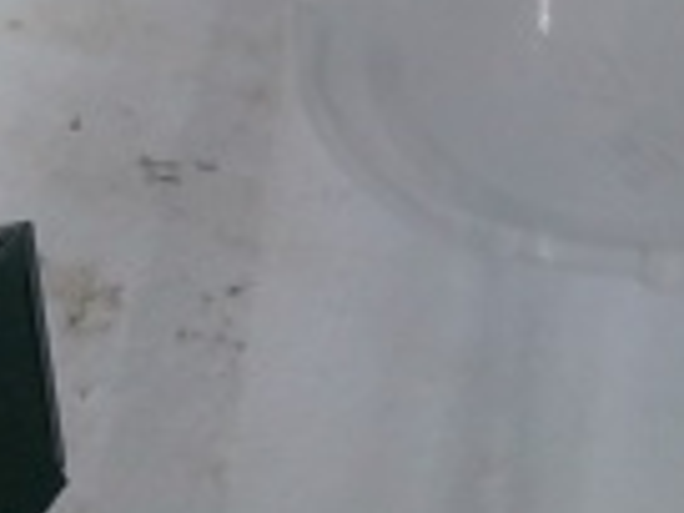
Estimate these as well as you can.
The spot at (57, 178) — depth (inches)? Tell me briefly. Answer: The distance from the camera to the spot at (57, 178) is 9.3 inches.
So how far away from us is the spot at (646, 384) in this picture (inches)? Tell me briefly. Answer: From where the picture was taken, the spot at (646, 384) is about 8.7 inches away.
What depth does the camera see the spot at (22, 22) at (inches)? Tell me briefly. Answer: The spot at (22, 22) appears at a camera distance of 9.7 inches.
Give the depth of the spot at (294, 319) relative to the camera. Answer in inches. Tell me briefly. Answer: The range from the camera to the spot at (294, 319) is 8.9 inches.
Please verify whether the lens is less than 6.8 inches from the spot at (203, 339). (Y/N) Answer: N
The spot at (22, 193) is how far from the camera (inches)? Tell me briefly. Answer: The spot at (22, 193) lies at roughly 9.3 inches from the camera.
